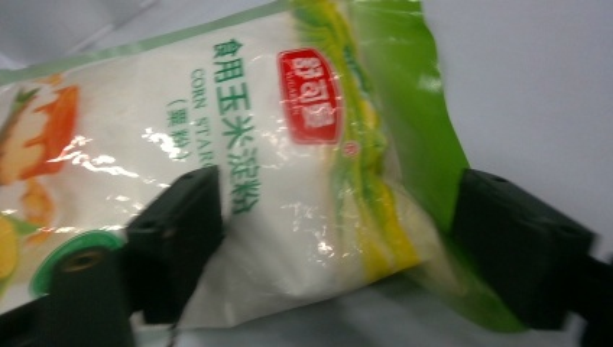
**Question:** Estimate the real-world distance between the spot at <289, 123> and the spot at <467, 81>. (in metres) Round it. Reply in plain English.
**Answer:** Roughly 0.09 m in a straight line.

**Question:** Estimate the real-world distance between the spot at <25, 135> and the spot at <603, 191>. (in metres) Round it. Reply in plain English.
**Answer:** Roughly 0.21 m in a straight line.

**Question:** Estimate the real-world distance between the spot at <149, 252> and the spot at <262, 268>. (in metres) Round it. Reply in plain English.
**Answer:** Roughly 0.04 m in a straight line.

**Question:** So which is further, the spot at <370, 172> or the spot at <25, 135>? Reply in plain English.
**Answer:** The spot at <25, 135> is the more distant one.

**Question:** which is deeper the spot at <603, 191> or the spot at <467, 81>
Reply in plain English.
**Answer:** That would be the spot at <467, 81>.

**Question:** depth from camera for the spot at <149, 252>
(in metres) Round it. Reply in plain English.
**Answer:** About 0.06 m from the camera.

